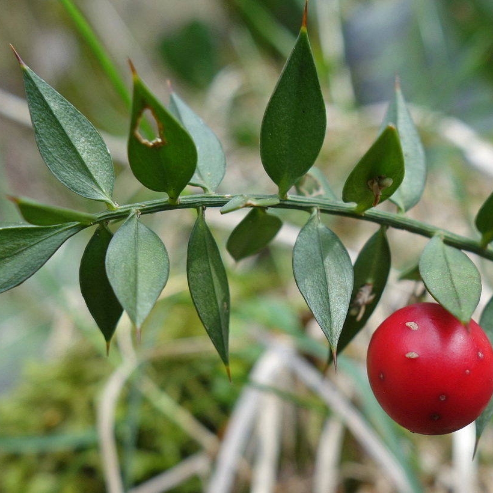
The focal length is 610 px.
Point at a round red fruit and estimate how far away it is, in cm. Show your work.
Position in the image: (431, 369)
Edge pixels: (383, 321), (476, 418)
Apparent span = √((476 − 383)² + (418 − 321)²) = 134 px
Actual span ≈ 1.3 cm
Depth = focal length × actual span / apparent span = 610 × 1.3 / 134 = 5.9 cm
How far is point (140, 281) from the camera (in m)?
0.055
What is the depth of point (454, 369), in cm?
6.0
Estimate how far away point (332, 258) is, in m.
0.061
